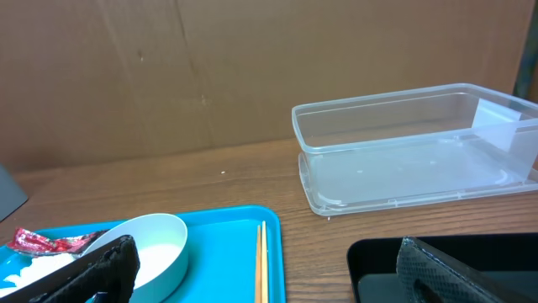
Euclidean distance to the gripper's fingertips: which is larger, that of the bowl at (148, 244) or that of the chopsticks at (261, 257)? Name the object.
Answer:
bowl
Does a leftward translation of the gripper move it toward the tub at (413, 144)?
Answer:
no
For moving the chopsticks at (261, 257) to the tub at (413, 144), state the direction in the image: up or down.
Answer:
up
